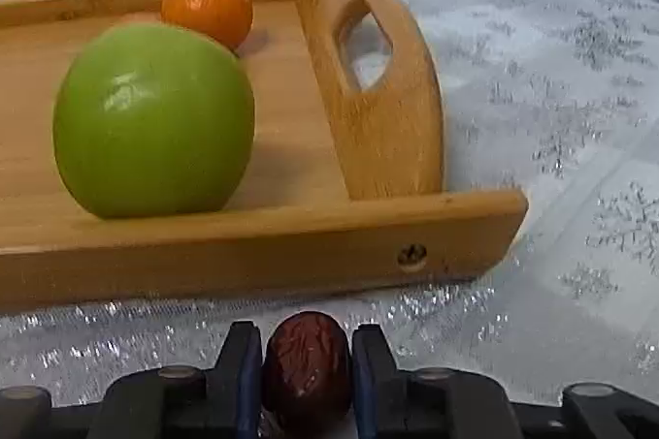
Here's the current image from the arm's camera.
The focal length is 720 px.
1. For the wrinkled date at (307,388) to reach the location of the green apple at (156,109), what distances along the camera's left/right, up/down and forward/back are needed? Use cm. Round it. Use signs: + is right and up and forward. Answer in JSON.
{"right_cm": -4, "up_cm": 6, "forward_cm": 5}
2. Does the green apple have a width below 10 cm? Answer in JSON.
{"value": true}
